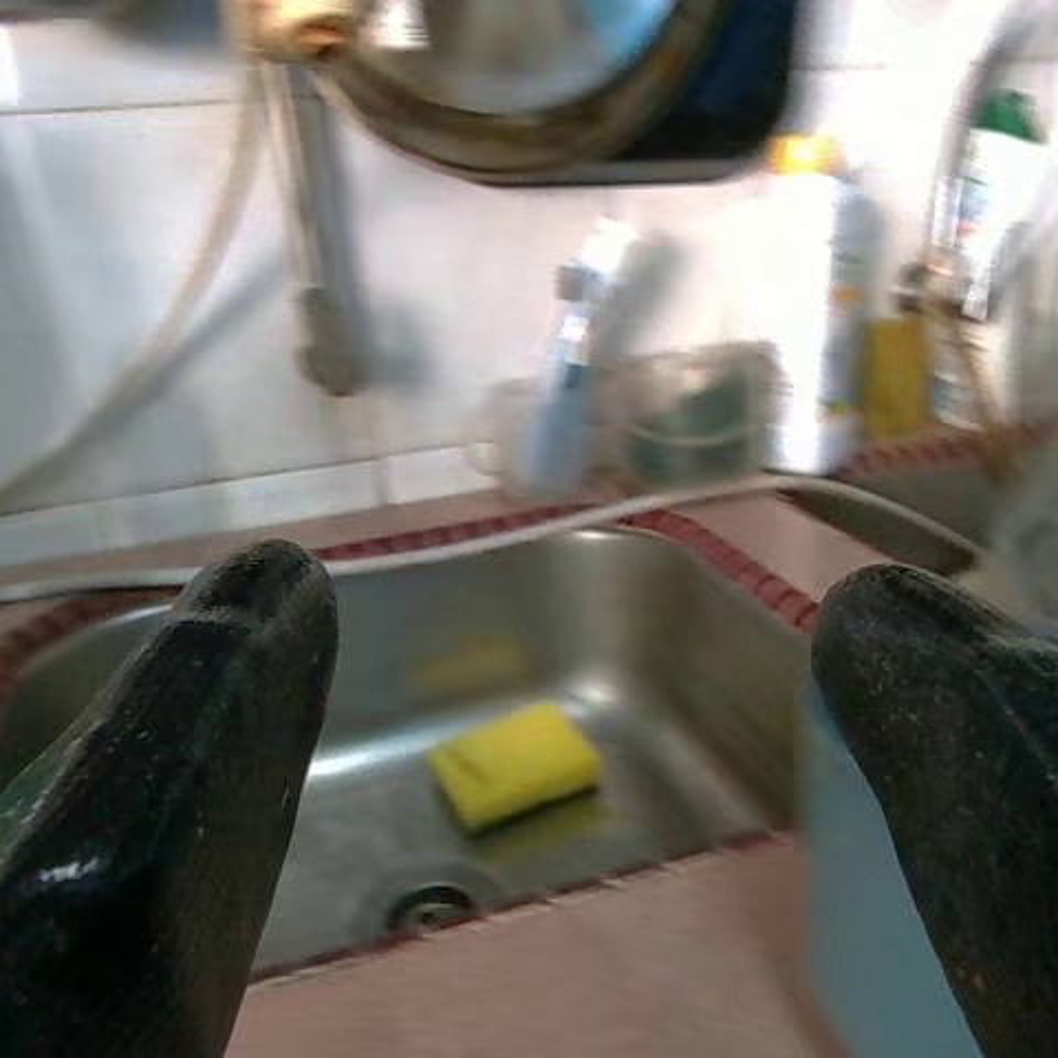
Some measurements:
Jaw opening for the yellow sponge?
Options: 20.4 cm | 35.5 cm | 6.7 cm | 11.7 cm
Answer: 6.7 cm
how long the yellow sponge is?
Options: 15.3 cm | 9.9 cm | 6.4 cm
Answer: 9.9 cm
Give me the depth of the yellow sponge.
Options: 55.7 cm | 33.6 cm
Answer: 55.7 cm
